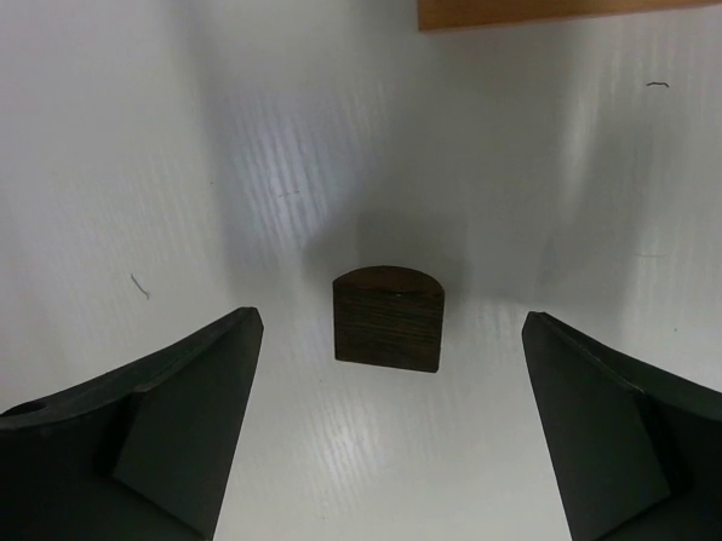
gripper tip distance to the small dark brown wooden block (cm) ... 0.2
